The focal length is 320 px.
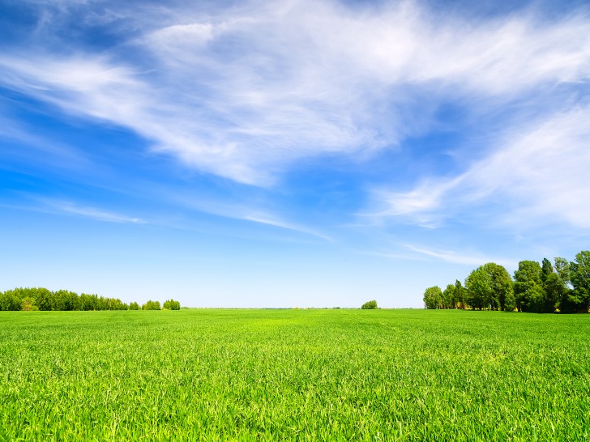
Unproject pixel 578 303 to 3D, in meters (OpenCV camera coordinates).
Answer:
(59.78, 17.76, 69.74)

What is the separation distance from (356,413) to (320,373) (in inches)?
108

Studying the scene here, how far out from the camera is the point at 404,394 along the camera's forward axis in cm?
587

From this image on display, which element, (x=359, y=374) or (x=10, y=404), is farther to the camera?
(x=359, y=374)

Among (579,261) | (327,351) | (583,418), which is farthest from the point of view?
(579,261)

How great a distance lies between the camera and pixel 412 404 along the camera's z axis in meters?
5.31

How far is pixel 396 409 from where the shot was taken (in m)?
5.16

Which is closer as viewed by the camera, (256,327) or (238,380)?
(238,380)

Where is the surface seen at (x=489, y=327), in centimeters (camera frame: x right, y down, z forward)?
(1453, 804, 2440)

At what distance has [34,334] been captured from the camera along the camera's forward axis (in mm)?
17748

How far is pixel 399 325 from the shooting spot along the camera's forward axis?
26.9 m

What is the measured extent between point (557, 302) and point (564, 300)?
1369 millimetres

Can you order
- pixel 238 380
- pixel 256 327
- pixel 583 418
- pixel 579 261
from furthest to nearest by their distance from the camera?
pixel 579 261
pixel 256 327
pixel 238 380
pixel 583 418

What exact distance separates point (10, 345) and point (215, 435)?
1391cm

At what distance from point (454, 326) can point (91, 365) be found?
24.5m

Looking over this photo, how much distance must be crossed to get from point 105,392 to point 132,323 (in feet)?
92.4

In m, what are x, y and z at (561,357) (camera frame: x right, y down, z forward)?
(8.39, 4.34, 10.39)

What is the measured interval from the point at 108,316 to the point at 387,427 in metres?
55.4

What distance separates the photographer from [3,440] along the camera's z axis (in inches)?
154

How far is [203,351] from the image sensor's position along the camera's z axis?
35.1 ft

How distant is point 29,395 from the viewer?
554 centimetres

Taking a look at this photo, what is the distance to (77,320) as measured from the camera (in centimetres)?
3416

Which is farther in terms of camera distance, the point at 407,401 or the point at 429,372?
the point at 429,372
